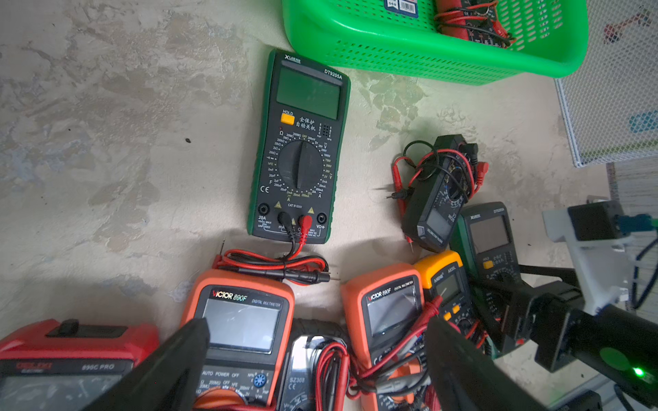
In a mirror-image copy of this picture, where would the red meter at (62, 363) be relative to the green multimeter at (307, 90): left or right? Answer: right
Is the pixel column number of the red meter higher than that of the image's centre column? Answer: no
